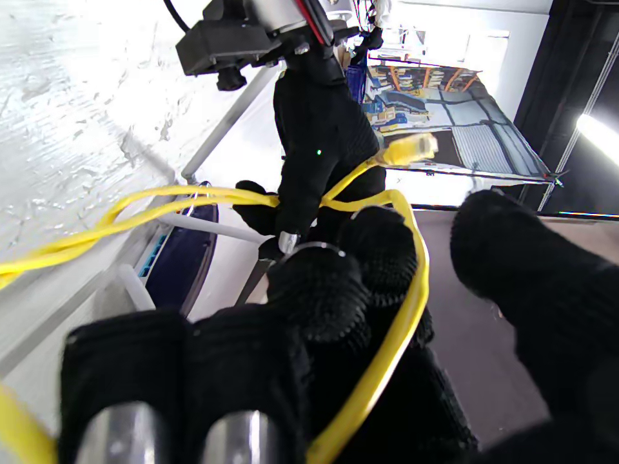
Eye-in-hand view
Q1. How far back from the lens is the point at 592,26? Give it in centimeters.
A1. Roughly 295.6 cm

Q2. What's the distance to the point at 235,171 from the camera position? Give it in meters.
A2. Roughly 0.621 m

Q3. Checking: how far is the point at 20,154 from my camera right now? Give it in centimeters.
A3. Roughly 25.4 cm

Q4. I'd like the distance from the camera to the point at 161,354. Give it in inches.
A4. Roughly 2.7 in

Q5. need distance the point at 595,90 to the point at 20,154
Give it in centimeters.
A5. Roughly 413.3 cm

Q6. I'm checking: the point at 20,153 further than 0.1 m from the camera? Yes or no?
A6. Yes

